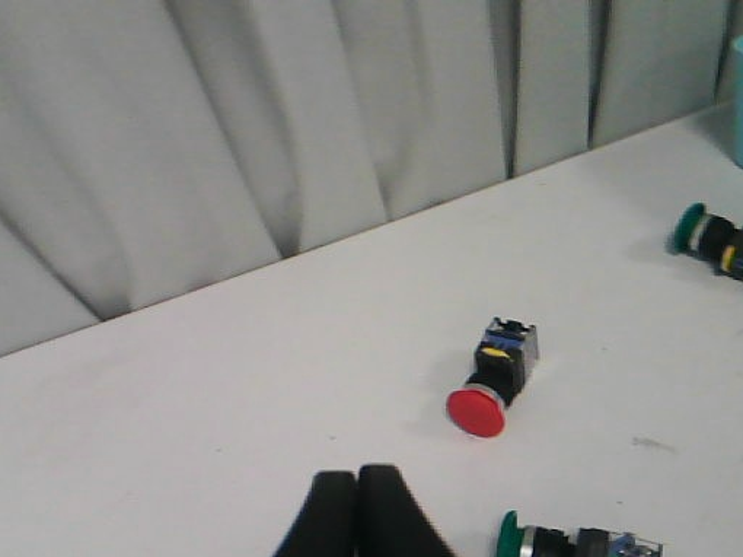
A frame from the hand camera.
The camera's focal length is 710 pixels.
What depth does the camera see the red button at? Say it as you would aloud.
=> forty-four centimetres
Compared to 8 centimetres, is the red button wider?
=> nope
